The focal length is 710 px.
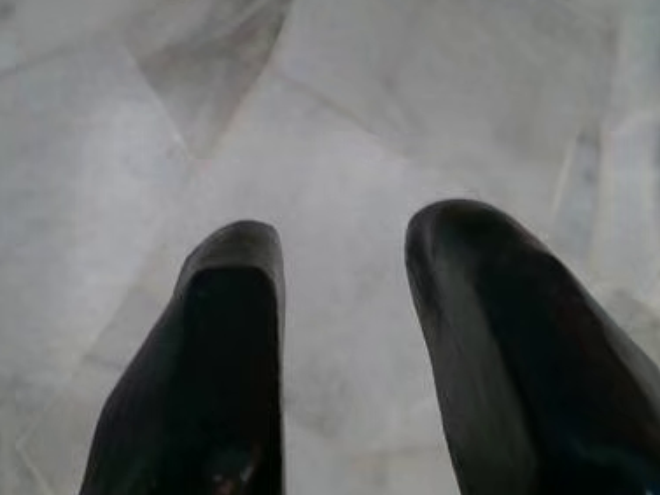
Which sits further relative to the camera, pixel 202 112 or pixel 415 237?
pixel 202 112

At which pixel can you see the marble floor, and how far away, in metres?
(30,109), 0.669 metres

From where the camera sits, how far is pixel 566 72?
0.779 m

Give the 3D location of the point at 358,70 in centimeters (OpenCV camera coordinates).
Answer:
(2.8, -18.3, 72.9)

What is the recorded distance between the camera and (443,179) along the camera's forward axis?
73.0cm

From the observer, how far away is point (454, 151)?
0.736m

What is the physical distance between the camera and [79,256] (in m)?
0.658

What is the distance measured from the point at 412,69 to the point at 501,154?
0.127 meters

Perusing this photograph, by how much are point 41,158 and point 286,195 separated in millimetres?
244

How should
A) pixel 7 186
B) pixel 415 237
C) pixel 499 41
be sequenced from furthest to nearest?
pixel 499 41
pixel 7 186
pixel 415 237

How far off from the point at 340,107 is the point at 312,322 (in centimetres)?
21.8

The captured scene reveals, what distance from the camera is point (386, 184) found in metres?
0.718

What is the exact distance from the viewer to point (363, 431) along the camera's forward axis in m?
0.683

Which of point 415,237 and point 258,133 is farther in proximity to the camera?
point 258,133

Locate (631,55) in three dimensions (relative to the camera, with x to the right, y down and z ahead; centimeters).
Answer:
(32.3, -21.0, 80.0)

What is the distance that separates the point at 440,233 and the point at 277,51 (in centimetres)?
66.1

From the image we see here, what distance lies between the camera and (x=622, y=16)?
2.659 feet

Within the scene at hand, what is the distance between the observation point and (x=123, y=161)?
0.677 m
